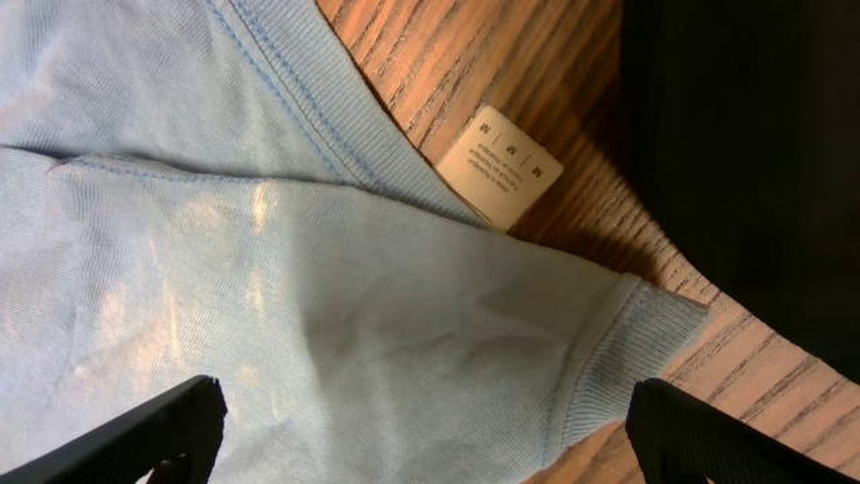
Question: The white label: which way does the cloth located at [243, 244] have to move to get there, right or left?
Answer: right

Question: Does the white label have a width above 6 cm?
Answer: no

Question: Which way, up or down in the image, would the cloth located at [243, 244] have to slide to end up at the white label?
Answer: up

